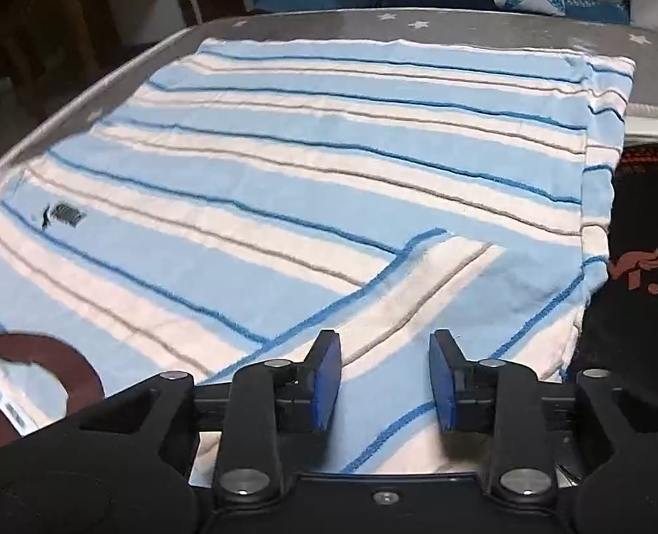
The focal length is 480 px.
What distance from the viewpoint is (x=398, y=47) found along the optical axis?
1.195ft

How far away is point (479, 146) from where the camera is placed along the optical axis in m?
0.26

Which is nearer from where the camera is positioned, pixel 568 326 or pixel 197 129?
pixel 568 326

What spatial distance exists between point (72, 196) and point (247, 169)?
0.14 metres

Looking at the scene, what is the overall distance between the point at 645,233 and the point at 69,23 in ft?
7.55

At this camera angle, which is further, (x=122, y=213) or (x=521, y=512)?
(x=122, y=213)

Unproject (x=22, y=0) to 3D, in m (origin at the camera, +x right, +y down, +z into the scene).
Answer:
(-1.618, -1.278, 1.783)

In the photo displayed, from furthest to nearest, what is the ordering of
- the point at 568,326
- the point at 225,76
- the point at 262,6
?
the point at 262,6
the point at 225,76
the point at 568,326

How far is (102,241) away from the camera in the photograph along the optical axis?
0.26m

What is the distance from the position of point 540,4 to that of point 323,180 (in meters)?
1.47

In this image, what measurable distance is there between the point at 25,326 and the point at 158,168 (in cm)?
13.3

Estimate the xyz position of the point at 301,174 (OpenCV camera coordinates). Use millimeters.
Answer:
(-16, -51, 263)

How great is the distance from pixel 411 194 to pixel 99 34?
132.65 inches

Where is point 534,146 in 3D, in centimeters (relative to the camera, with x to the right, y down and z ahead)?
(11.9, -6.9, 25.4)

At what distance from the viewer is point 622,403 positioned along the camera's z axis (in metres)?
0.07

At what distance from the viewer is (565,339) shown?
15.9 cm

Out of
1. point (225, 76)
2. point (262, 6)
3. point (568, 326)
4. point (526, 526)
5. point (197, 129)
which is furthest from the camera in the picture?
point (262, 6)

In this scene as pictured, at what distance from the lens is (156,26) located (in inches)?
100.89

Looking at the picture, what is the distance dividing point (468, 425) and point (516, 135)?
0.723ft

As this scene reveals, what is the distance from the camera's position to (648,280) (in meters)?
0.18

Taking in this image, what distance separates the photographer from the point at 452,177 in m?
0.24

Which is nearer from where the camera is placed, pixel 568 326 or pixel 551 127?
pixel 568 326

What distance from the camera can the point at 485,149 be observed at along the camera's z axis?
10.11 inches
